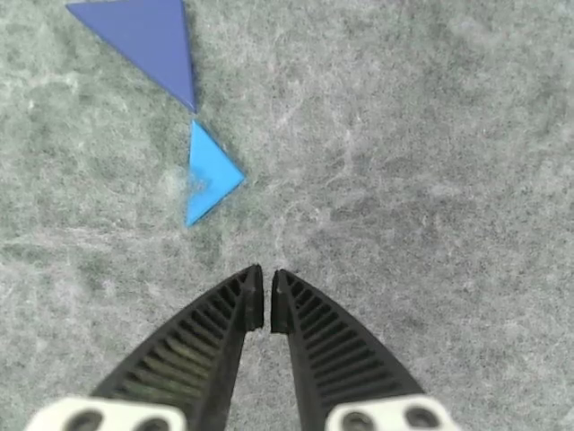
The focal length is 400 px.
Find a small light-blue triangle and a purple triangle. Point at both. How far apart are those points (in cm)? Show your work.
Small light-blue triangle: pixel (208, 180), depth ~ 18.2 cm
Purple triangle: pixel (148, 37), depth ~ 17.5 cm
Gap across the image ~ 6.5 cm
Depth gap = 18.2 - 17.5 = 0.7 cm
Distance = sqrt(gap across the image**2 + depth gap**2) = sqrt(6.5**2 + 0.7**2) = 6.5 cm
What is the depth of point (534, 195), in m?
0.205
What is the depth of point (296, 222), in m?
0.192
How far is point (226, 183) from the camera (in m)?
0.183
